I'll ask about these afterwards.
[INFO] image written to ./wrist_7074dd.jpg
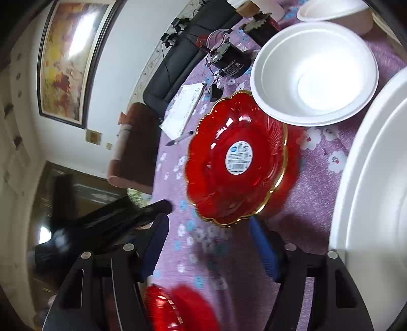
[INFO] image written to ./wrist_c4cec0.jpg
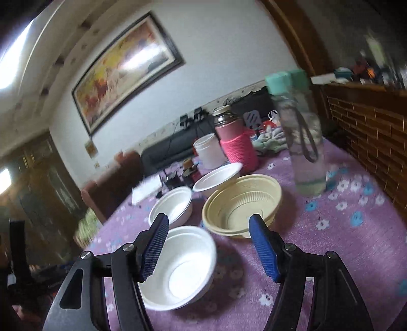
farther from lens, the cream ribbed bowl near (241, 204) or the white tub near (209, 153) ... white tub
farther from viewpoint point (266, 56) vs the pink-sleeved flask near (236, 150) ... point (266, 56)
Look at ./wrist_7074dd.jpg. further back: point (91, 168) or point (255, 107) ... point (91, 168)
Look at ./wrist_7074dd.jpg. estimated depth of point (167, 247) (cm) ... 28
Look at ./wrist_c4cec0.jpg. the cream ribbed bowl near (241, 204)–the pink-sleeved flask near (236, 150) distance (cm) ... 14
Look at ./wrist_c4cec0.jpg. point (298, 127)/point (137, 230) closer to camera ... point (298, 127)
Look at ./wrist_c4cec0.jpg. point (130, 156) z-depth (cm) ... 185
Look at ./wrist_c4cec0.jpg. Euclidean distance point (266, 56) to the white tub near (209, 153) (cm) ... 155
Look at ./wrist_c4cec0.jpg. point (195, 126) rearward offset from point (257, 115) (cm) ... 105
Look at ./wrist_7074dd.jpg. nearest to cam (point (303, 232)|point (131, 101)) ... point (303, 232)
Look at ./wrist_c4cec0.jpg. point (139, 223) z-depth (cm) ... 45
